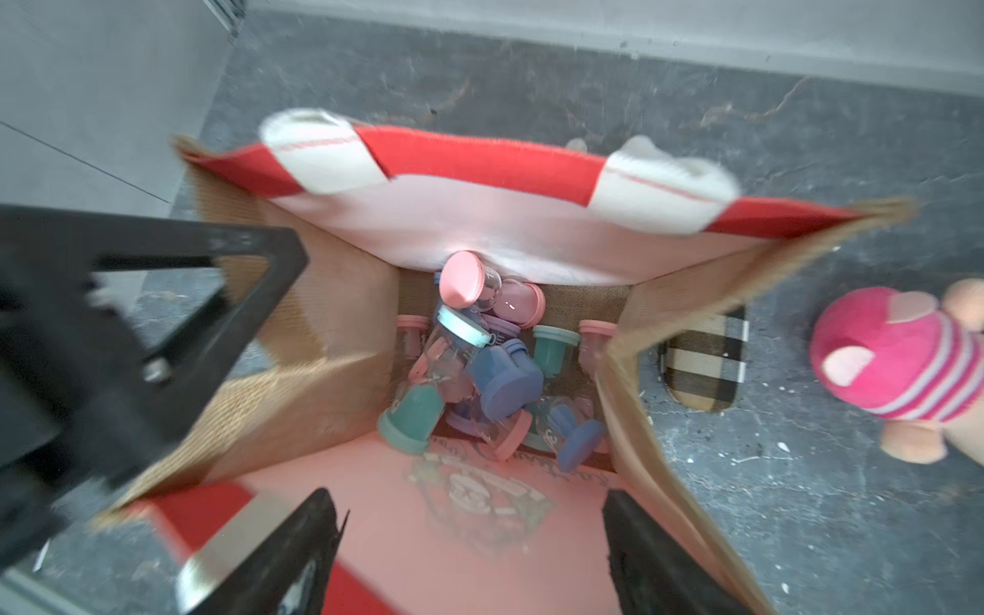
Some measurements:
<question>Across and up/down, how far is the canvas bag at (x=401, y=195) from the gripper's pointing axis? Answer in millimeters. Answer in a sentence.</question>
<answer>Aligning the claw with the canvas bag at (x=401, y=195) in the tool frame takes 37 millimeters to the left and 60 millimeters up.</answer>
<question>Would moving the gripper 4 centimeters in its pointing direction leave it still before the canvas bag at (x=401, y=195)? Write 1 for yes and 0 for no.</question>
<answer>1</answer>
